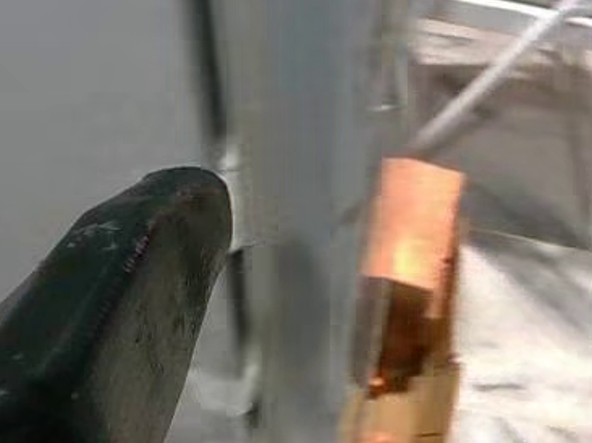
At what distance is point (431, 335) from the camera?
85.5 cm

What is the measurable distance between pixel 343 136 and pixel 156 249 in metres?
0.106

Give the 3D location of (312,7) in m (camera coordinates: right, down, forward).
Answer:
(0.004, -0.049, 0.146)

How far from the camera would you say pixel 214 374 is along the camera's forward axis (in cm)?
27.8

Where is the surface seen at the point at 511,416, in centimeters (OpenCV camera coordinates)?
(28.5, 25.8, 85.8)

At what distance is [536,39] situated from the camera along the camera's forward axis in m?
0.791

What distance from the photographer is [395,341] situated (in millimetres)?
845

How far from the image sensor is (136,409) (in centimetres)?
7.5

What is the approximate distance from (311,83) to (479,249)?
0.920 meters

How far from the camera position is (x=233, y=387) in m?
0.283

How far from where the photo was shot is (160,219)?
0.080 meters

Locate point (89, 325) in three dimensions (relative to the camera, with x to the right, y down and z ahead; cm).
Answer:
(-1.9, 1.0, 6.5)

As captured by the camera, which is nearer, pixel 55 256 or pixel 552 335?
pixel 55 256

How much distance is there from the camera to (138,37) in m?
0.160

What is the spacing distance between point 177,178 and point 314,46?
2.87 inches

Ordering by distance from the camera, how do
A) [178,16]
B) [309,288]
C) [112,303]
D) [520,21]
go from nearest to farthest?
[112,303], [178,16], [309,288], [520,21]

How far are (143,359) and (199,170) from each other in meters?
0.035

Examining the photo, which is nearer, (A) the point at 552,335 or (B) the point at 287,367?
(B) the point at 287,367

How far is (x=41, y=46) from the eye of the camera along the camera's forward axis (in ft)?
0.544

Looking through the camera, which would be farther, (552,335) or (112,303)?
(552,335)

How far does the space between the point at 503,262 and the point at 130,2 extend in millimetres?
944

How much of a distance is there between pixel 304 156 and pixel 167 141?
0.124 ft

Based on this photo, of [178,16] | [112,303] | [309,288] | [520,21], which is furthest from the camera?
[520,21]
